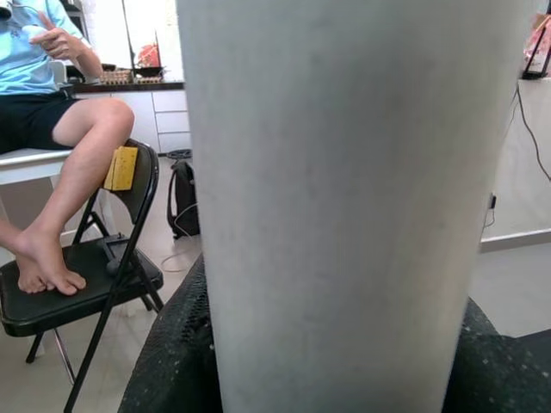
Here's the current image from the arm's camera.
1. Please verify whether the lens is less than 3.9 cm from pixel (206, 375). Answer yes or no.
no
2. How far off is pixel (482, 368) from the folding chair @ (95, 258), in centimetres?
99.9 cm
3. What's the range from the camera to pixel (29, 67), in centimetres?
101.0 cm
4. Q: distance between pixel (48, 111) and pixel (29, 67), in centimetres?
17.4 cm
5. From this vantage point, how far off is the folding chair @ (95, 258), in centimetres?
91.2 cm
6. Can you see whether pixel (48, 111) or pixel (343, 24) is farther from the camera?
pixel (48, 111)
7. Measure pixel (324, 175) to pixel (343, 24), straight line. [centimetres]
2.1 cm
